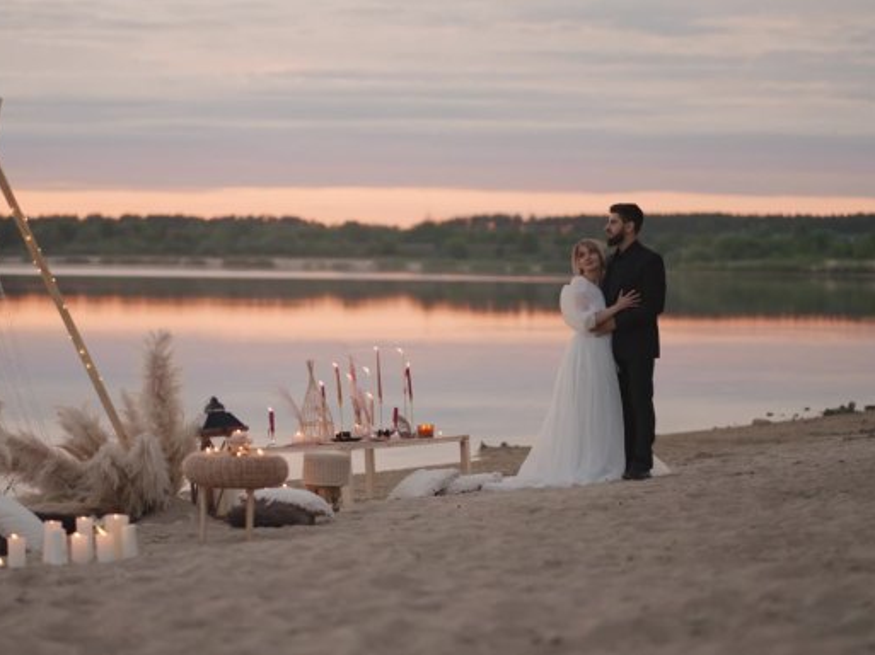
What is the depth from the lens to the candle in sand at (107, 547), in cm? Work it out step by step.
Edges: (101, 527), (103, 562)
Real span across the line of sight ≈ 19.4 cm
Span in the image = sqrt((103 - 101)^2 + (562 - 527)^2) = 35 px
Focal length ≈ 1820 px
Distance = focal length * real span / span in the image = 1820 * 19.4 / 35 = 1008.8 cm
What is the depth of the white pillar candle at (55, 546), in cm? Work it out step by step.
Edges: (55, 520), (54, 565)
Real span across the line of sight ≈ 25.2 cm
Span in the image = sqrt((55 - 54)^2 + (565 - 520)^2) = 45 px
Distance = focal length * real span / span in the image = 1820 * 25.2 / 45 = 1019.2 cm
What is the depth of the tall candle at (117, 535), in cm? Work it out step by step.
Edges: (121, 513), (115, 559)
Real span across the line of sight ≈ 25.7 cm
Span in the image = sqrt((121 - 115)^2 + (559 - 513)^2) = 46 px
Distance = focal length * real span / span in the image = 1820 * 25.7 / 46 = 1016.8 cm
